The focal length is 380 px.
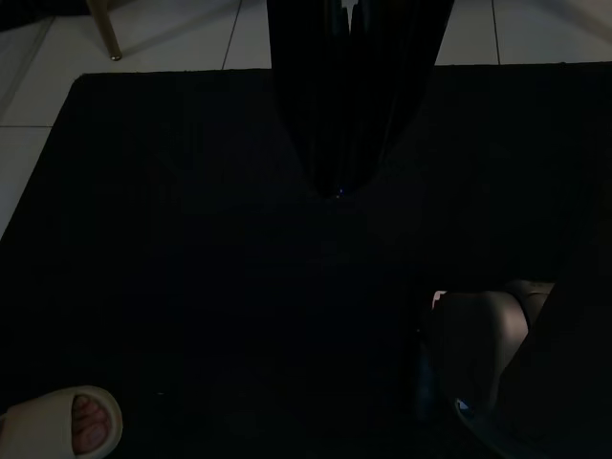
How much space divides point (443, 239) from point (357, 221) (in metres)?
0.11

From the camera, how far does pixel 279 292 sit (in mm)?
456

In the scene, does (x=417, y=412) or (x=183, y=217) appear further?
(x=183, y=217)

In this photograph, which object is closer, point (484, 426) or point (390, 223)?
point (484, 426)

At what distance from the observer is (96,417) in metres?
0.41

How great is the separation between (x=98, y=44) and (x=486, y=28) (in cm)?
76.6

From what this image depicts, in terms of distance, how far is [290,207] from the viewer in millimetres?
505

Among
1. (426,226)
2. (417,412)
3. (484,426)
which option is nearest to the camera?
(484,426)

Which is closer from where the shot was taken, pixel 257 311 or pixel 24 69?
pixel 257 311

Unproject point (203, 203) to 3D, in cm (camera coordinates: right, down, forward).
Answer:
(-14.4, -4.6, 52.9)

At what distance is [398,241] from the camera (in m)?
0.48

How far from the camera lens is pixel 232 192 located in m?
0.53

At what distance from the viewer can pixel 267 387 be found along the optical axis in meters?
0.41

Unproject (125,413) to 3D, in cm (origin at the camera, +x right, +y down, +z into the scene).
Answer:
(-20.5, 20.1, 42.5)

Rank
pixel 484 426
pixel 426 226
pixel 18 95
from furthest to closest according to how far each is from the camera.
pixel 18 95 > pixel 426 226 > pixel 484 426

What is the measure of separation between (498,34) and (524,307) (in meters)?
0.68

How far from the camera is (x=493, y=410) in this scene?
0.20 metres

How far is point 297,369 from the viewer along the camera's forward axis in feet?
1.36

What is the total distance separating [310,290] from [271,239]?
8.5cm

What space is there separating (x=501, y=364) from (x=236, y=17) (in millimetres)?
805

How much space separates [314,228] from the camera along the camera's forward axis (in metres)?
0.49

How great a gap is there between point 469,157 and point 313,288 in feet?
0.95

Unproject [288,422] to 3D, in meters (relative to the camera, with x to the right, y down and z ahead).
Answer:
(-0.019, 0.195, 0.394)
